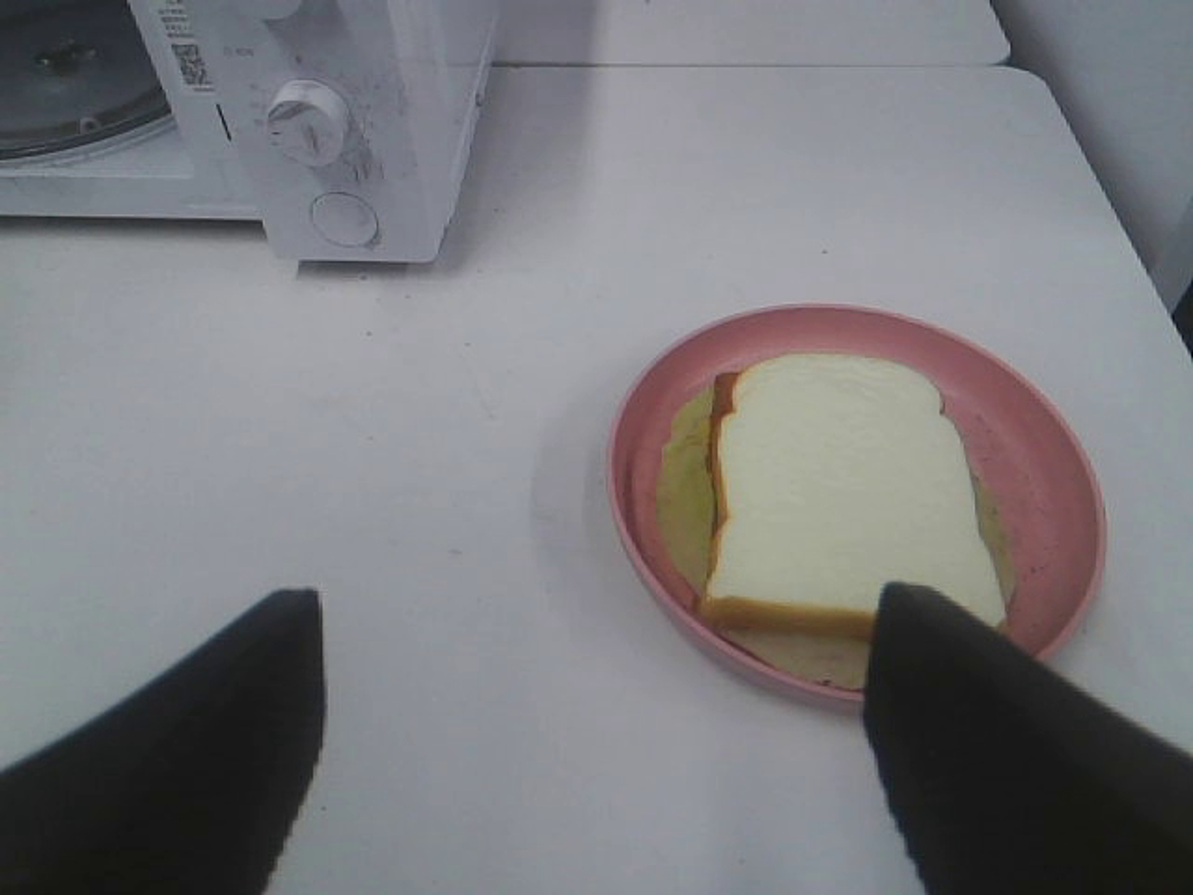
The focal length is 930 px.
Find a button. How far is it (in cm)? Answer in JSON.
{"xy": [342, 215], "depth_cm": 50.1}
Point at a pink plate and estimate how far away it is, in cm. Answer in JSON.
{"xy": [1020, 448], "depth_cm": 42.7}
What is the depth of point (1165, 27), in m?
0.55
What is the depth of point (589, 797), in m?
0.34
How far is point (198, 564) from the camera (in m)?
0.41
